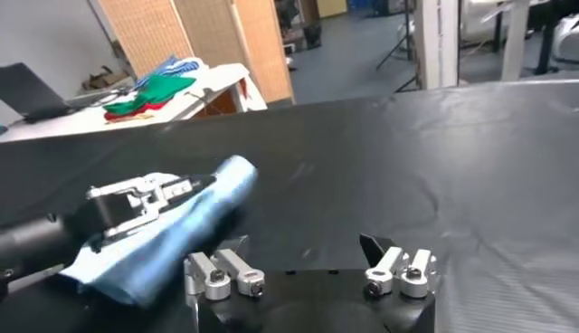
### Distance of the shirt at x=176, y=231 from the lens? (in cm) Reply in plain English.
The shirt at x=176, y=231 is at a depth of 30.3 cm.

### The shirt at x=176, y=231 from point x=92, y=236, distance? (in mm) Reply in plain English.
Point x=92, y=236 lies at a distance from the shirt at x=176, y=231 of about 83 mm.

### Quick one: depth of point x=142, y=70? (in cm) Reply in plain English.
The estimated depth of point x=142, y=70 from the camera is 234.2 cm.

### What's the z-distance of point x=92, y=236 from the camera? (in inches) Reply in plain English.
The estimated depth of point x=92, y=236 from the camera is 9.1 in.

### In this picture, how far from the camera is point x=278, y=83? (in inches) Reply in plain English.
Looking through the camera, point x=278, y=83 is about 108.9 in away.

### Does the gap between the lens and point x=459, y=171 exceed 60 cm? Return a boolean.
false

